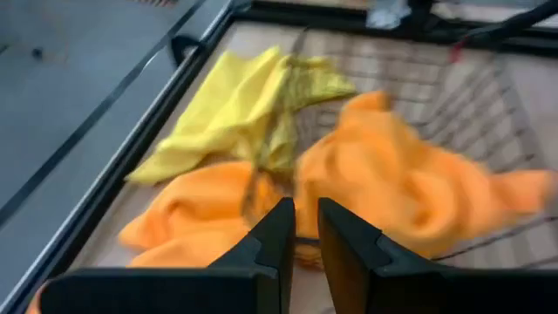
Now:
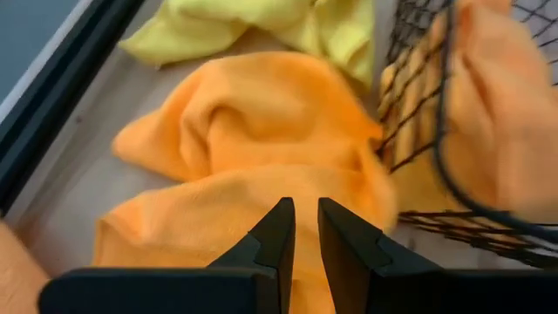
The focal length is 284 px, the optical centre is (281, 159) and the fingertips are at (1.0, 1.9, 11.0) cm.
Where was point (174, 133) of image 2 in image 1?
[152, 224]
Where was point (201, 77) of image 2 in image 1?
[170, 187]
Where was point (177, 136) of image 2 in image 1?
[154, 226]
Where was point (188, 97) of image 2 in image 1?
[161, 200]
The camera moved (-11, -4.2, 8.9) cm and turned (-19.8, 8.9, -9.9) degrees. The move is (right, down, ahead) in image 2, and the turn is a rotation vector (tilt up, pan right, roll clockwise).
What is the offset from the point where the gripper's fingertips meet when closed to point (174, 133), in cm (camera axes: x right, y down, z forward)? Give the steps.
Same point in image 1: (152, 224)
Lens distortion: small
Without the rotation = (152, 224) rotated by (19.8, -8.9, 9.9) degrees = (94, 97)
Shift in x = 94 − 174 = -80 px
Pixels from centre = 94 − 281 = -187 px
Depth = (focal length × move right − pixels from centre × move ahead) ÷ shift = (284 × (-11) − (-187) × 8.9) ÷ (-80) = (-3124 − (-1664.3)) ÷ (-80) = -1459.7 ÷ (-80) = 18.2 cm
Right of the camera = (x − centre x) × depth ÷ focal length = (174 − 281) × 18.2 ÷ 284 = -6.9 cm
Down from the camera = (y − centre y) × depth ÷ focal length = (133 − 159) × 18.2 ÷ 284 = -1.7 cm
Offset = (right, down, depth) − fingertips = (-6.9, -1.7, 18.2) − (1.0, 1.9, 11.0) = (-7.9, -3.6, 7.2) cm
Between the fingers? no
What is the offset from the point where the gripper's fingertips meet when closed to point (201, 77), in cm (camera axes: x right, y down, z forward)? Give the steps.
Same point in image 1: (170, 187)
Lens distortion: small
Without the rotation = (170, 187) rotated by (19.8, -8.9, 9.9) degrees = (115, 59)
Shift in x = 115 − 201 = -86 px
Pixels from centre = 115 − 281 = -166 px
Depth = (focal length × move right − pixels from centre × move ahead) ÷ shift = (284 × (-11) − (-166) × 8.9) ÷ (-86) = (-3124 − (-1477.4)) ÷ (-86) = -1646.6 ÷ (-86) = 19.1 cm
Right of the camera = (x − centre x) × depth ÷ focal length = (201 − 281) × 19.1 ÷ 284 = -5.4 cm
Down from the camera = (y − centre y) × depth ÷ focal length = (77 − 159) × 19.1 ÷ 284 = -5.5 cm
Offset = (right, down, depth) − fingertips = (-5.4, -5.5, 19.1) − (1.0, 1.9, 11.0) = (-6.4, -7.4, 8.1) cm
Between the fingers? no
